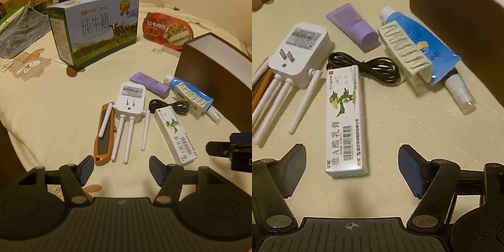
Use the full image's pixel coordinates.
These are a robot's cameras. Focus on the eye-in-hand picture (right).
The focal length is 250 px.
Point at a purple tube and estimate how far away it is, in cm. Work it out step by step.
Location: (352, 25)
Edge pixels: (347, 36), (363, 18)
Apparent span = √((363 − 347)² + (36 − 18)²) = 24 px
True span ≈ 3.4 cm
Depth = focal length × true span ÷ apparent span = 250 × 3.4 ÷ 24 = 35.4 cm
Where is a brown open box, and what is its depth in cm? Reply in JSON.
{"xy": [502, 33], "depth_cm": 20.0}
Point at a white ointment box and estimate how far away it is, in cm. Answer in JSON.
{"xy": [346, 116], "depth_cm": 26.3}
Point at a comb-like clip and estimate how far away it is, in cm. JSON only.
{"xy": [405, 49], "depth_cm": 27.4}
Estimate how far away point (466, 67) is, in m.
0.294
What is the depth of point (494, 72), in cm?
24.4
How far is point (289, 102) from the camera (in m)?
0.319
